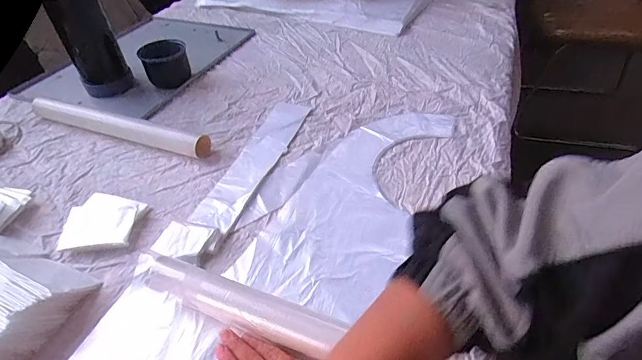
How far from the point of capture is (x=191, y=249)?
1.482 ft

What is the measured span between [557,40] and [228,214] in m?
1.42

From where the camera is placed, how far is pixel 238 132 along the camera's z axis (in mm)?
643

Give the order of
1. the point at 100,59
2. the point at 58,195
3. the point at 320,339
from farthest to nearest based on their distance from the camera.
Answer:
the point at 100,59 → the point at 58,195 → the point at 320,339

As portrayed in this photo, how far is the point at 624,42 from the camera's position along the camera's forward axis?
1.34 metres

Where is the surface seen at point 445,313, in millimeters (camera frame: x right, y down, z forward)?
(83, 89, 252)

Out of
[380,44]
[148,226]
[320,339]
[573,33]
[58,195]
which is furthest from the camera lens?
[573,33]

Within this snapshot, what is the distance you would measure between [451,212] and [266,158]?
1.199ft

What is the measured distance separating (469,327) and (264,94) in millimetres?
581

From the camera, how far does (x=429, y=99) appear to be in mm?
681

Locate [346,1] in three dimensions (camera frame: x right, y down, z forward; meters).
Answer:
(0.067, -0.470, 0.998)

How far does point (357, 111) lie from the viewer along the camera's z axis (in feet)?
2.21

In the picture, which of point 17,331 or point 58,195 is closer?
point 17,331

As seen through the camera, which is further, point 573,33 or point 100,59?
point 573,33

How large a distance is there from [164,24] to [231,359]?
3.118ft

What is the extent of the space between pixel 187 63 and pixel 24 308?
1.742 ft

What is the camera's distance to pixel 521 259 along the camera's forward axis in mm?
238

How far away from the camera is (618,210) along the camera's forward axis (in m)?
0.21

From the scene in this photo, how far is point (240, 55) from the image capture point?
2.828 feet

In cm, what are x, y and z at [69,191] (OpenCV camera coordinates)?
(-36.9, 1.7, 55.7)

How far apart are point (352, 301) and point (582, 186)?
249 millimetres

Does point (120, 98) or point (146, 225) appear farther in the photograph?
point (120, 98)

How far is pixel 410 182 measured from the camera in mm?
536
